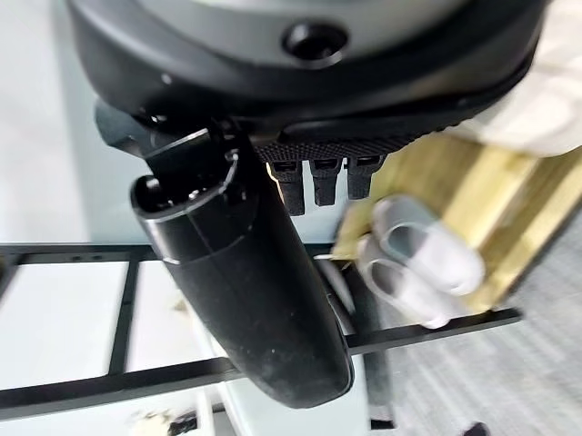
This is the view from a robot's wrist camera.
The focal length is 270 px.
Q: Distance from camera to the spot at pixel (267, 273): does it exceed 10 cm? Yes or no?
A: no
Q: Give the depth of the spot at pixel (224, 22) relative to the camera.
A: 4.2 cm
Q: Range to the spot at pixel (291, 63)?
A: 4.7 cm
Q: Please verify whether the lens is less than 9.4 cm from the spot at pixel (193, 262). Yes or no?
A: yes
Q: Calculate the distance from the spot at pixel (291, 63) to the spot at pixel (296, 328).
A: 5.8 cm
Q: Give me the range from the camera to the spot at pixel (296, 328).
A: 6.9 cm
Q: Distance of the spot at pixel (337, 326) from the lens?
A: 8.6 cm
